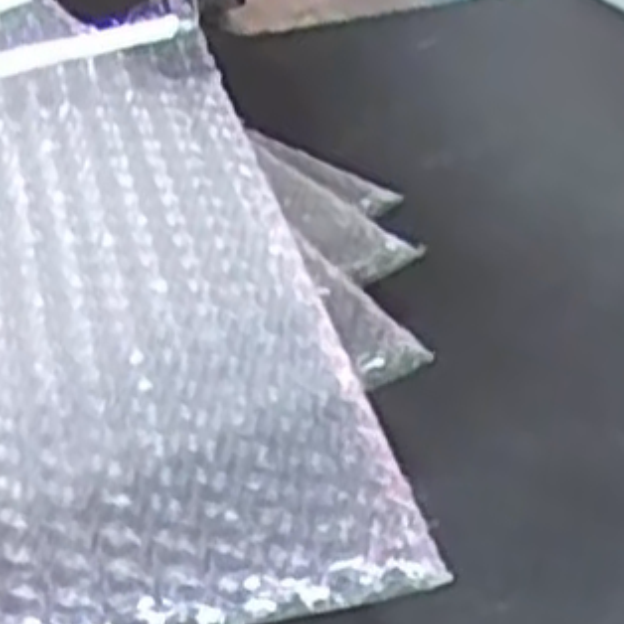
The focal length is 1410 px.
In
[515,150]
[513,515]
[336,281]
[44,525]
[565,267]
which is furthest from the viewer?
[515,150]

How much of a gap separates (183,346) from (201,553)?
0.07 meters

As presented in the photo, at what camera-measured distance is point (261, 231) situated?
15.49 inches

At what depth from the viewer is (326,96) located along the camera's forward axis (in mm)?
520

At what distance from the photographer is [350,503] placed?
296 millimetres

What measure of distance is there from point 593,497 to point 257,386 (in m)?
0.09

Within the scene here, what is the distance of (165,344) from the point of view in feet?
1.15

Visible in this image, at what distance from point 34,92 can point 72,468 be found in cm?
21.0

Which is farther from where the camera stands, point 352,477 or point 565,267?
point 565,267

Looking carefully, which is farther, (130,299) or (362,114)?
(362,114)

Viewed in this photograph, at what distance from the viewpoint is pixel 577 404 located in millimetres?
376

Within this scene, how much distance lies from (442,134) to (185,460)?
0.21 metres

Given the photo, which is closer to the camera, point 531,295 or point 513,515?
point 513,515

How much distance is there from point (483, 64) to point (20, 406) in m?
0.27

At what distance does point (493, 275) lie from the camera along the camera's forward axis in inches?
16.71

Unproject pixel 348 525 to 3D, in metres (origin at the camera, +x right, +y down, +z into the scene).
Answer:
(0.008, 0.044, 0.291)

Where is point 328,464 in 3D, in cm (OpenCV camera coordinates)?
(0.4, 3.3, 30.7)

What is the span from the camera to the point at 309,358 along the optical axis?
1.122 ft

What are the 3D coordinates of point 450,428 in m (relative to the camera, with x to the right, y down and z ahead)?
(0.036, 0.031, 0.371)

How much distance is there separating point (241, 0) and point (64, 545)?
0.36m

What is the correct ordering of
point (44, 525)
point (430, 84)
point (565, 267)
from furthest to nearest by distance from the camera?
point (430, 84)
point (565, 267)
point (44, 525)

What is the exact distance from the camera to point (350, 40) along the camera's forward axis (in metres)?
0.56

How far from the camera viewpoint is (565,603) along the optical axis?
1.042ft
